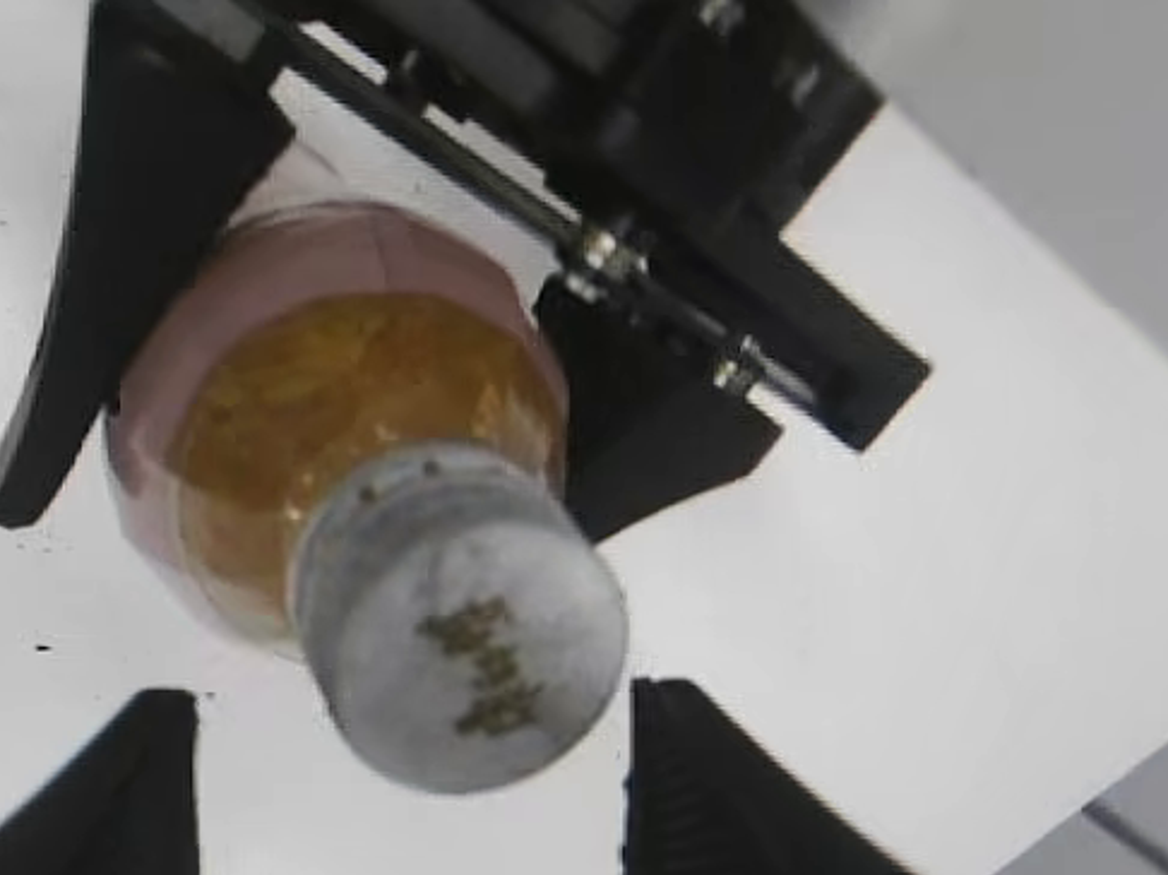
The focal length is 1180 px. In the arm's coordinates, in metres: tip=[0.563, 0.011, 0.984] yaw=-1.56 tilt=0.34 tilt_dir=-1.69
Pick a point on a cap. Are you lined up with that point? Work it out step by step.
Cap: pixel (465, 633)
Where the gripper would land: (132, 275)
Gap right in the picture ≈ -0.001 m
Gap up in the picture ≈ 0.025 m, ignoring height (the point only appears below the landing spot because of the viewpoint)
Picture right, in the arm's axes = (cos(yaw), sin(yaw)) = (cos(-1.56), sin(-1.56)) = (0.011, -1.000)
Picture up, in the arm's axes = (-sin(yaw), cos(yaw)) = (1.000, 0.011)
Move = gap right × picture right + gap up × picture up = -0.001 × (0.011, -1.000) + 0.025 × (1.000, 0.011) = (0.025, 0.001) m
New position = tip + move = (0.563, 0.011) + (0.025, 0.001) = (0.588, 0.012) m
Distance to move = √(0.025² + 0.001²) = 0.025 m
Lined up (within 0.02 m)? 0.025 ≥ 0.02, so no
